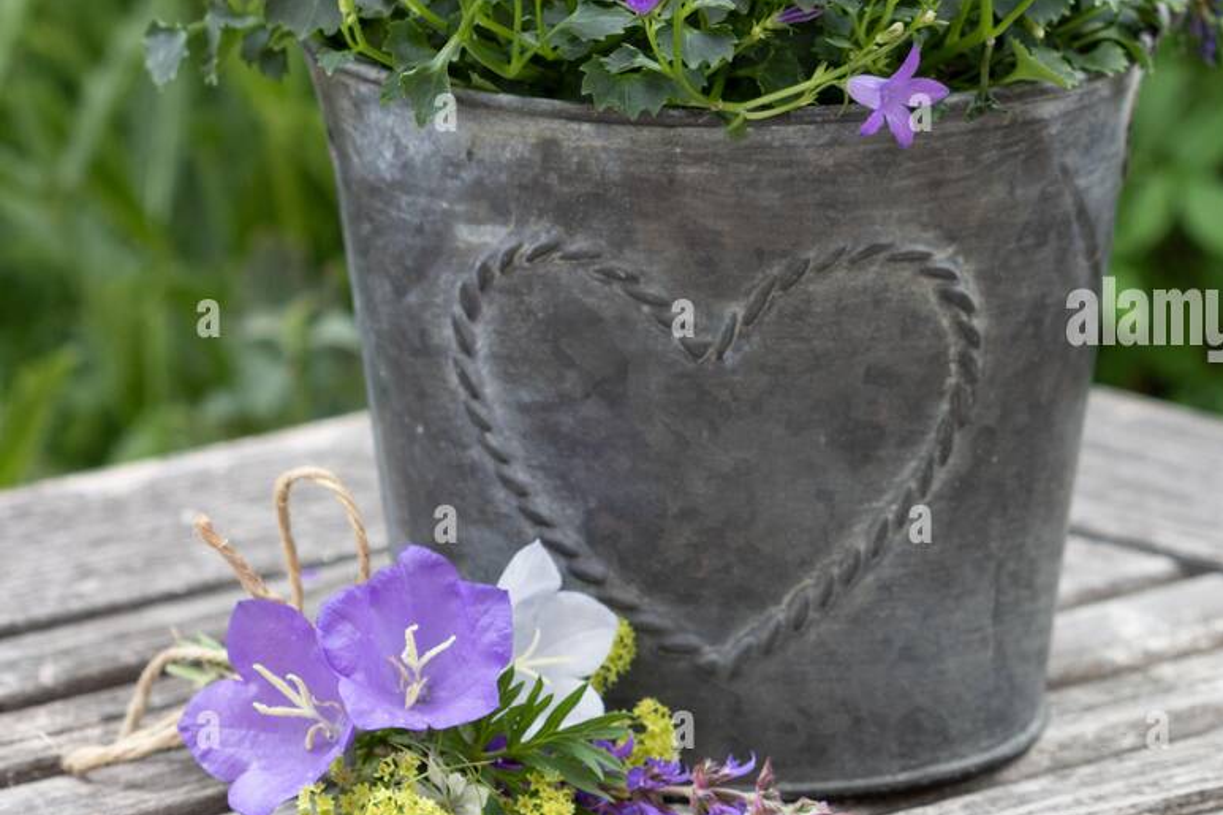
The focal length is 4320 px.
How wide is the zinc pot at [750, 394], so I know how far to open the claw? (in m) approx. 0.161 metres
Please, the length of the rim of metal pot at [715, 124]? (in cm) approx. 15.7 centimetres
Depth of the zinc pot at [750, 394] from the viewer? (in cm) approx. 83.6 centimetres
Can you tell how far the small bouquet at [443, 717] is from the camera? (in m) approx. 0.801 metres
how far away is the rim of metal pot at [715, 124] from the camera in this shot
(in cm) approx. 81.8 centimetres
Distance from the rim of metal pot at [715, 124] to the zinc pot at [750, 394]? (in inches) approx. 2.2 inches
